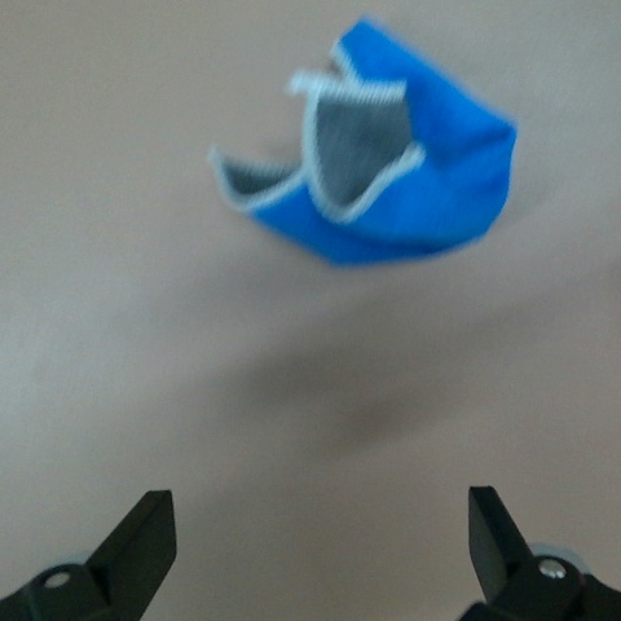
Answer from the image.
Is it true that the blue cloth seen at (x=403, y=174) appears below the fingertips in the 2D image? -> No
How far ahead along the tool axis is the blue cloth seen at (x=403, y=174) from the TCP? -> 0.069 meters
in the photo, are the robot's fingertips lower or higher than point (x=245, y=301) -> Lower
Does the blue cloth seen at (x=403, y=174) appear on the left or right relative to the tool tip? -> Right
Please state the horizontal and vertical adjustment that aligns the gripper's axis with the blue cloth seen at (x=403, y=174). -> Right 0.032 meters, up 0.113 meters
